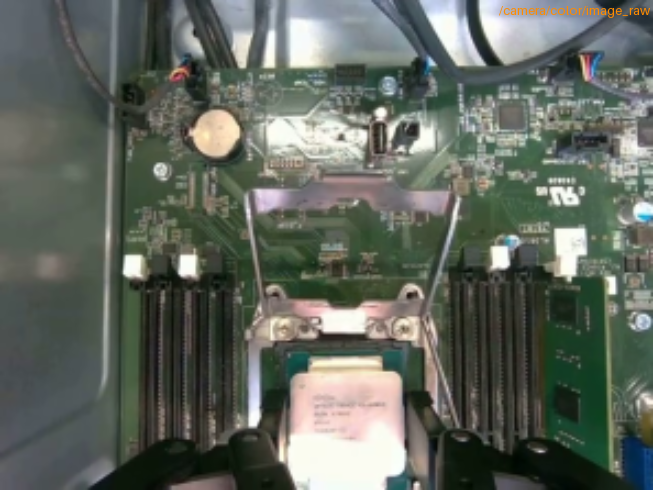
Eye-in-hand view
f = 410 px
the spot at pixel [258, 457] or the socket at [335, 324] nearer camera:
the spot at pixel [258, 457]
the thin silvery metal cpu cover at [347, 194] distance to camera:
167 millimetres
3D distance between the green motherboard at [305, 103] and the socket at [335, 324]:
92 millimetres
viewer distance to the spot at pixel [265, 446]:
104 millimetres
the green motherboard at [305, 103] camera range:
170 millimetres
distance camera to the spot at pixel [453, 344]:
162 millimetres
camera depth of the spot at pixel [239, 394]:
161 millimetres
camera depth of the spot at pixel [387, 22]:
185 millimetres
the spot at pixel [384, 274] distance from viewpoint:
165 millimetres
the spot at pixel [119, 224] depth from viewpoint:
166 millimetres
